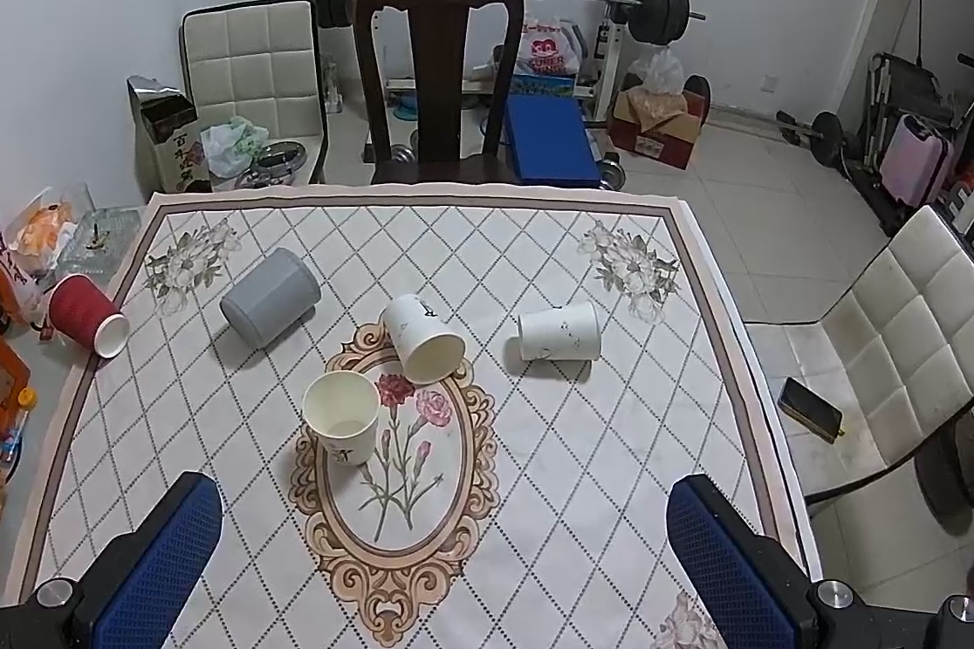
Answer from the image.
Starting at the grey cup seen at (279,288) in the picture, which horizontal direction leads toward the small white cup seen at (429,351), right or left? Answer: right
If this photo were turned upside down, would the grey cup seen at (279,288) show up to the right or left of the small white cup seen at (429,351)? Answer: right
